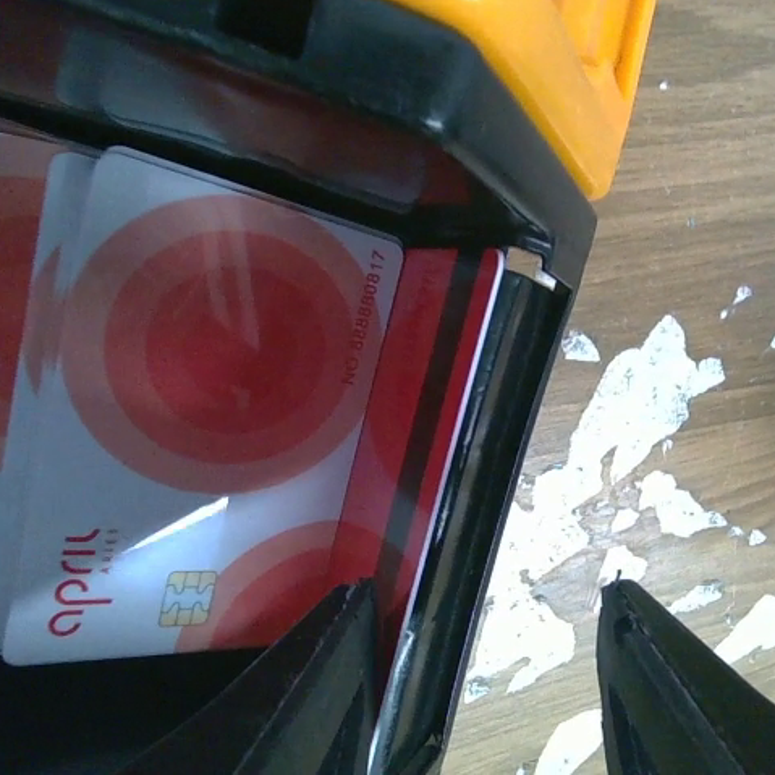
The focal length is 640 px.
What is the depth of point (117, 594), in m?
0.105
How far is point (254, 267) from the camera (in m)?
0.103
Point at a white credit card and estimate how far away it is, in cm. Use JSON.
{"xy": [209, 379], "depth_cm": 10.4}
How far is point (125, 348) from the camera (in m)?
0.098
